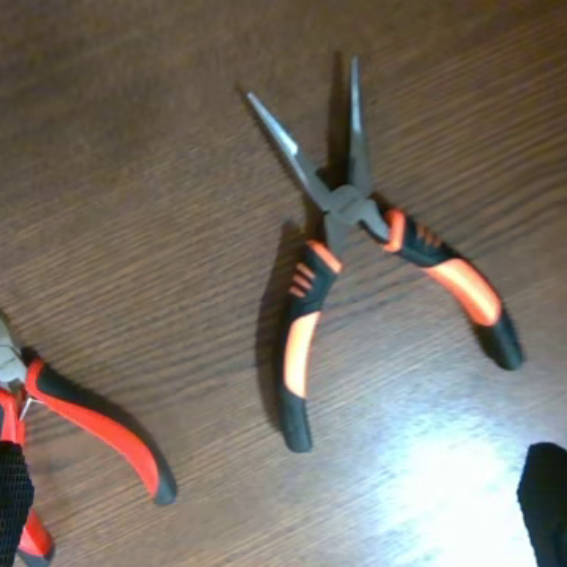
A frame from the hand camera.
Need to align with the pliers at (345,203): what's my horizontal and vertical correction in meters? right: 0.029 m / up: 0.012 m
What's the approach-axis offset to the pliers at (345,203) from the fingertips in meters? 0.135 m
